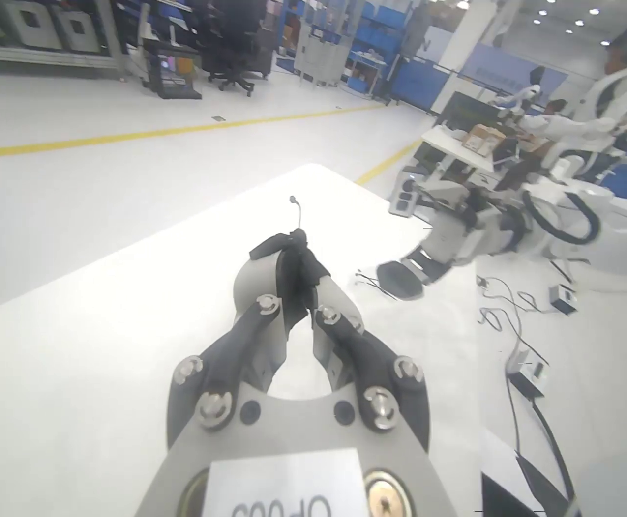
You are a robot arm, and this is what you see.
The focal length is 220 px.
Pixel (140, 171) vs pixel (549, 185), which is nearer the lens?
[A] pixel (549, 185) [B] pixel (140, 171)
[A]

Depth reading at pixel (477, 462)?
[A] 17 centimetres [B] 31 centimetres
[B]

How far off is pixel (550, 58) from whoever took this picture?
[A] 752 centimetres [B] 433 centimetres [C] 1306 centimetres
[B]

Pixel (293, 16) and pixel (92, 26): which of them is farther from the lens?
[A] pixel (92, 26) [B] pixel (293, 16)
[B]

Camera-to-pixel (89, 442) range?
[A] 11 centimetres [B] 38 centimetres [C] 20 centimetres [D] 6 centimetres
[C]

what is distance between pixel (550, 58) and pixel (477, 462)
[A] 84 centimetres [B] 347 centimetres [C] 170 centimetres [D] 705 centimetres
[D]

